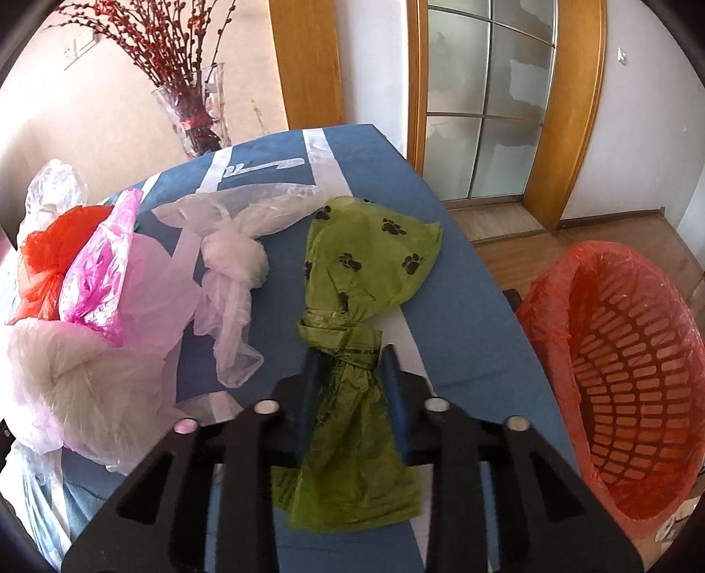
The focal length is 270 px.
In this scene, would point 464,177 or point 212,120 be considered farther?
point 464,177

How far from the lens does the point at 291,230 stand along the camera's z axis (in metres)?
0.195

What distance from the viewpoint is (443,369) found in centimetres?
12.3

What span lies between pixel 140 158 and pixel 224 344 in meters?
0.866

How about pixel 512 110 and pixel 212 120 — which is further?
pixel 512 110

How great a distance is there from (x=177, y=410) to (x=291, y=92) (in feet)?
2.456

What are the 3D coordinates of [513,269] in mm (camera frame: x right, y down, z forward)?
(763, -81, 1120)

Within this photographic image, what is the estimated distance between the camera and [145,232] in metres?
0.221

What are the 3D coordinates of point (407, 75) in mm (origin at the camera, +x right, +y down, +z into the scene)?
(159, -606, 595)

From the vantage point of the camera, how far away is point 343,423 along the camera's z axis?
0.318 feet

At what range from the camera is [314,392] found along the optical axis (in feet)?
0.300

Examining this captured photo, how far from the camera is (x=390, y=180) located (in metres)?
0.236

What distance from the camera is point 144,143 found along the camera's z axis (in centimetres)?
55.0

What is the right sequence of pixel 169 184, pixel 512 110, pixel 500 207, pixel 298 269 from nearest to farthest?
pixel 298 269 → pixel 169 184 → pixel 512 110 → pixel 500 207

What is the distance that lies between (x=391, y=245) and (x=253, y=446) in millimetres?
136

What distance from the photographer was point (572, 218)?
1242 millimetres

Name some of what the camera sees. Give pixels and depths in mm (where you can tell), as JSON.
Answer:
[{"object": "green paw-print bag", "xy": [353, 317], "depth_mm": 128}, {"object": "red basket", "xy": [617, 366]}]

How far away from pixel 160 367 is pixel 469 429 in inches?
5.08
